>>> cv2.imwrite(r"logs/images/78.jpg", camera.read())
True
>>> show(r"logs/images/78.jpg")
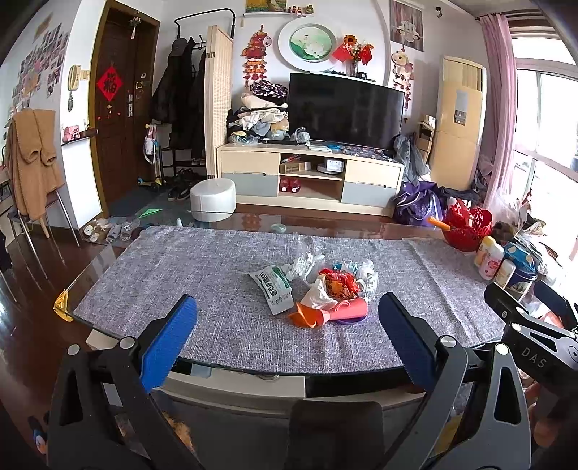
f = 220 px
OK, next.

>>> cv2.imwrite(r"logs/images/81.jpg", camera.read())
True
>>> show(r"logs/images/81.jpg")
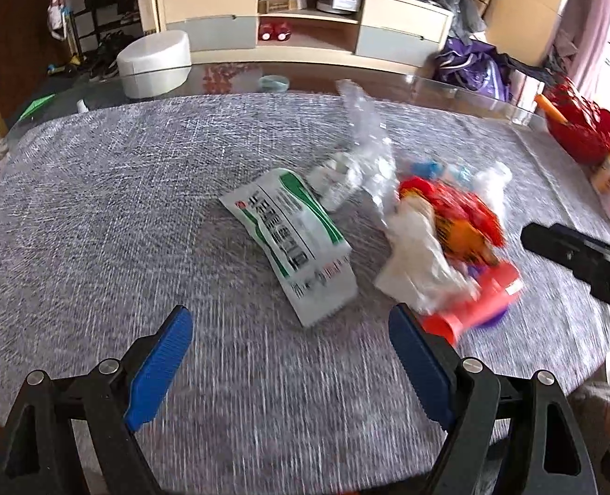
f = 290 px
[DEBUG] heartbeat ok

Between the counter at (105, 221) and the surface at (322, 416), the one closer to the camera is the surface at (322, 416).
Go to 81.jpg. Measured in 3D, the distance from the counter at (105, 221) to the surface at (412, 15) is 5 feet.
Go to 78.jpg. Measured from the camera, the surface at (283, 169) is 6 feet away.
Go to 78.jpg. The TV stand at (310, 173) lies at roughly 6 feet from the camera.
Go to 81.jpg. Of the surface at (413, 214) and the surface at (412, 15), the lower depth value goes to the surface at (413, 214).
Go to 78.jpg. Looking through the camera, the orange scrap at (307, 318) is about 1 foot away.
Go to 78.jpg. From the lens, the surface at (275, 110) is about 6 feet away.
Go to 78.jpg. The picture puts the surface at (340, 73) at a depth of 5 feet.
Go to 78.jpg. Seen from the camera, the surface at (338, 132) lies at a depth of 6 feet.
